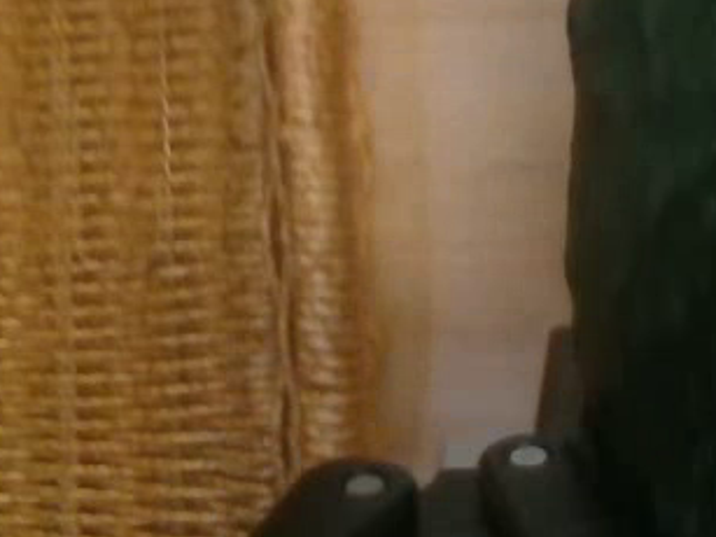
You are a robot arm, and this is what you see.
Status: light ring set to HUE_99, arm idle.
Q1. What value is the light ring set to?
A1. HUE_99

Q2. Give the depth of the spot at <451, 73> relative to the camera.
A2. About 302 mm

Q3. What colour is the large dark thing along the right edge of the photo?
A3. It is a very dark green, close to black.

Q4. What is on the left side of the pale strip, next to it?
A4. a woven wicker surface

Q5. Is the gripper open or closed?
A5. The gripper looks open, with a gap between its two fingertips.

